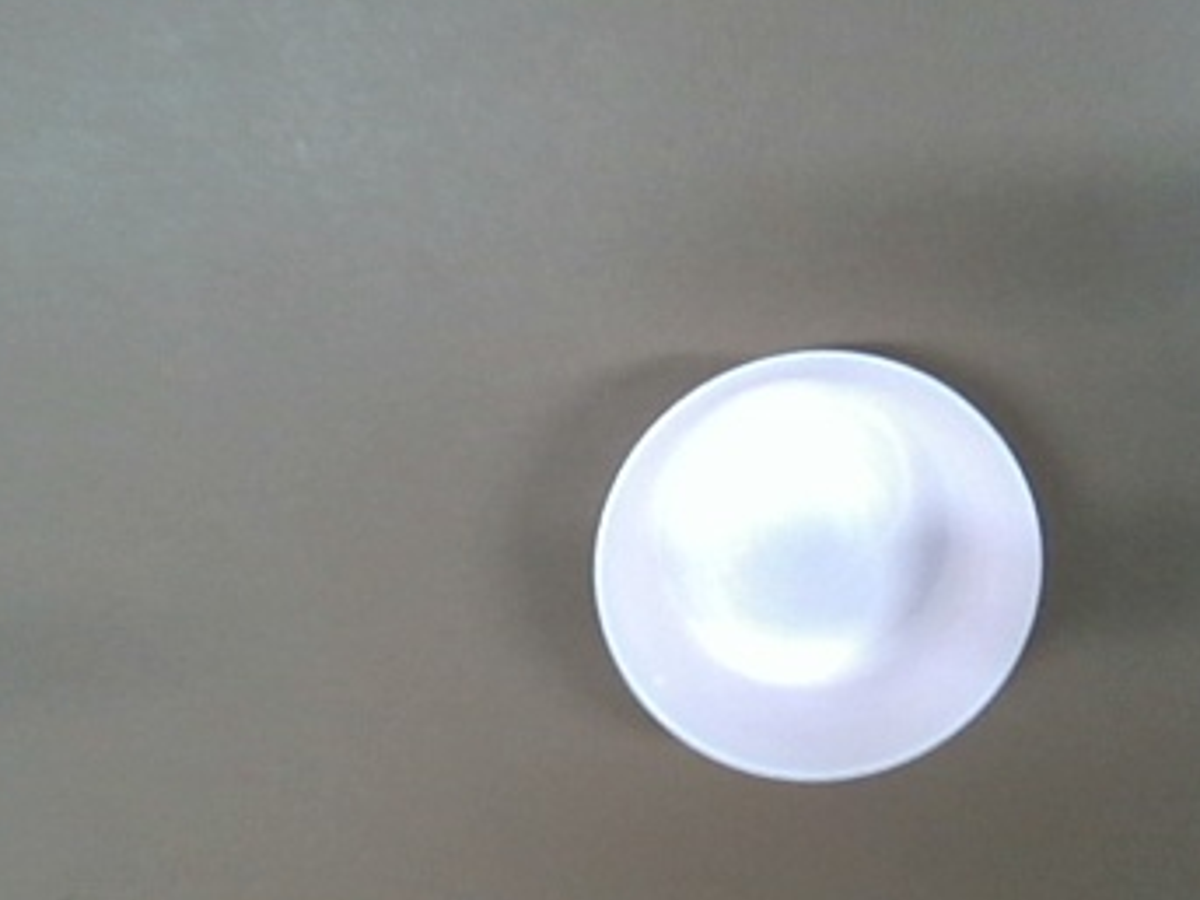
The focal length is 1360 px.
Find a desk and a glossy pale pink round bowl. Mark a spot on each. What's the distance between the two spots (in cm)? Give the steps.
Desk: pixel (36, 253), depth ≈ 38.4 cm
Glossy pale pink round bowl: pixel (816, 572), depth ≈ 39.4 cm
Difference in the image plane ≈ 24.1 cm
Depth difference = 39.4 - 38.4 = 1.0 cm
Straight-line distance = √(difference in the image plane² + depth difference²) = √(24.1² + 1.0²) = 24.1 cm
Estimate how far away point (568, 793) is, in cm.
42.2
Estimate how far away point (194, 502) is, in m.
0.402
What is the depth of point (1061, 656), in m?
0.406
